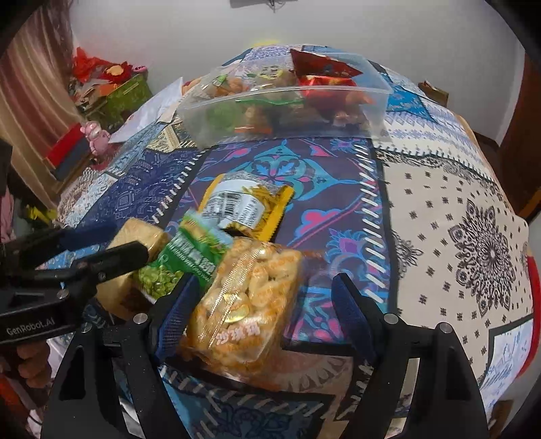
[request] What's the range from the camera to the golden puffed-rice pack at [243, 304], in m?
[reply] 0.097
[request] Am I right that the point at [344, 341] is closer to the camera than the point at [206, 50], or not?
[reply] Yes.
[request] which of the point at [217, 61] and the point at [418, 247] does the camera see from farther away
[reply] point at [217, 61]
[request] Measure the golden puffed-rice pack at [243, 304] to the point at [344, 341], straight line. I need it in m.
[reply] 0.062
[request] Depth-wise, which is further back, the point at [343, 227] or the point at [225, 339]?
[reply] point at [343, 227]
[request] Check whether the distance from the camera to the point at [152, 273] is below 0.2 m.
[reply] Yes.
